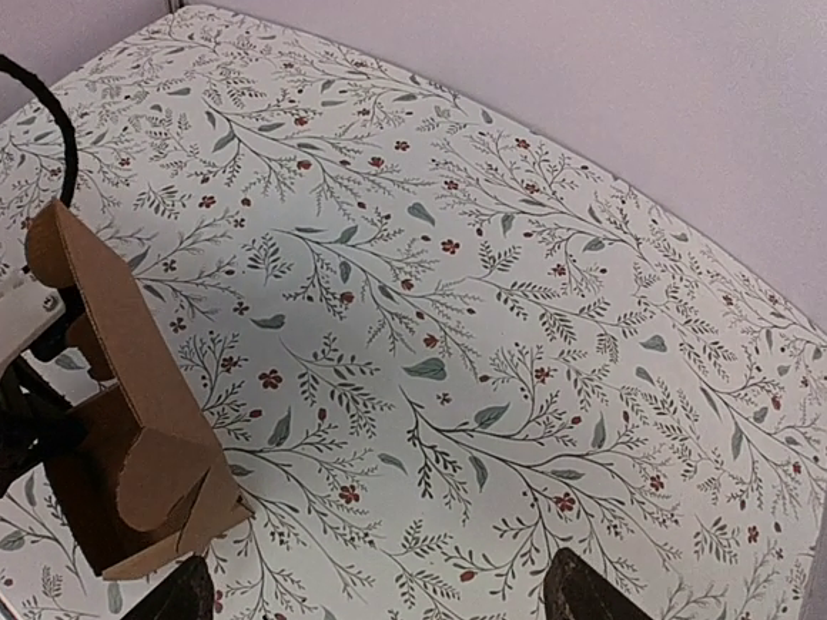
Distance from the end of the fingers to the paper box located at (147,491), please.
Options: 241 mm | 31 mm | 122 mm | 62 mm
122 mm
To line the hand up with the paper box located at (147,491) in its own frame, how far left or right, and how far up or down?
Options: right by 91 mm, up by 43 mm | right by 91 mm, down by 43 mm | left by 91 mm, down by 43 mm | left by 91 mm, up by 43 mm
left by 91 mm, down by 43 mm
